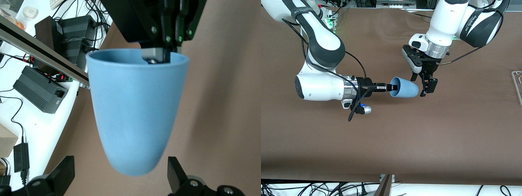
Q: Compute the distance between the fingertips and the tapered light-blue plastic cup @ x=137, y=113. Tell me briefly.
A: Estimated at 5.6 cm.
